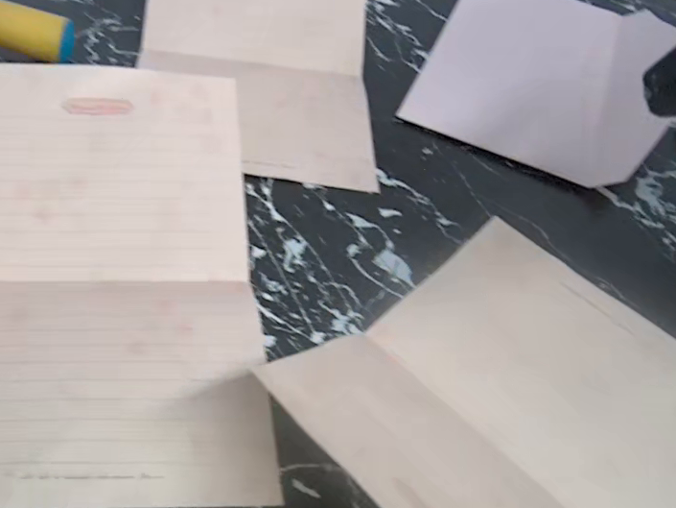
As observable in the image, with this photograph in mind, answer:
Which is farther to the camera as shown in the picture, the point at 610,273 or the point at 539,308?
the point at 610,273

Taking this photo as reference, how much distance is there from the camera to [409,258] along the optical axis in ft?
1.081

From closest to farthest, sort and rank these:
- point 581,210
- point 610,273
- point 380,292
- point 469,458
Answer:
1. point 469,458
2. point 380,292
3. point 610,273
4. point 581,210

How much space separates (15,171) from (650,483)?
0.294 m

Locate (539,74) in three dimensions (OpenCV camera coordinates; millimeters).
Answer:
(121, -104, 470)

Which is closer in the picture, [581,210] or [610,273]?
[610,273]

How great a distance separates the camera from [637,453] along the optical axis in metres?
0.286

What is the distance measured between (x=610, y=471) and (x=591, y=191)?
0.168 m

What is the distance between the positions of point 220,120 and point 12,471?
0.188 m

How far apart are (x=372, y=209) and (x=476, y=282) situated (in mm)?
61

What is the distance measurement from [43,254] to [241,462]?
0.409 feet

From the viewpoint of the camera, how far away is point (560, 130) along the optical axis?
1.417 ft

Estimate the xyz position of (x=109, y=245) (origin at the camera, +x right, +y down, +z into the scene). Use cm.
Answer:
(-10.5, -0.4, 28.0)

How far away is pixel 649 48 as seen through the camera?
0.498 metres

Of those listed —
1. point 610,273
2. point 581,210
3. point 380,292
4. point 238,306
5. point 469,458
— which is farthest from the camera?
point 581,210

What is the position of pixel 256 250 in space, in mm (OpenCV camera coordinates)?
(-42, -1, 310)

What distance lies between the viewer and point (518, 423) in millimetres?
280

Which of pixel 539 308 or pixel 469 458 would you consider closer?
pixel 469 458

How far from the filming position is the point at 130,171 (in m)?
0.297

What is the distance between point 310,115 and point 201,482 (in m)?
0.224

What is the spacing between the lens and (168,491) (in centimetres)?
21.8

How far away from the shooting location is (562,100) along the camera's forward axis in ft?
1.499

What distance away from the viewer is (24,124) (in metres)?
0.288
